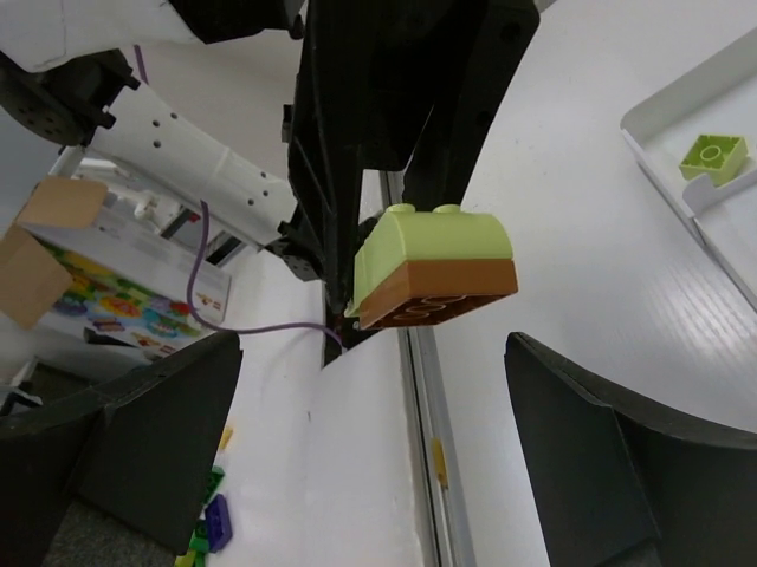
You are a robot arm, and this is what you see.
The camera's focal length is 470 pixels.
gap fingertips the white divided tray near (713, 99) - 16.3 inches
